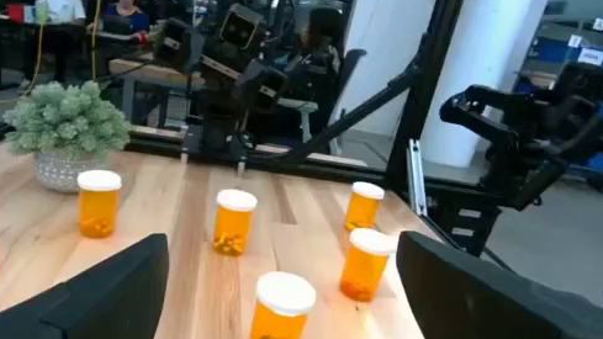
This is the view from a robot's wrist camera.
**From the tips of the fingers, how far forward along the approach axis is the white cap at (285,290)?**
About 165mm

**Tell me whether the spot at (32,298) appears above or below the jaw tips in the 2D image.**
Below

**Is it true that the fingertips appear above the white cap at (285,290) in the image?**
Yes

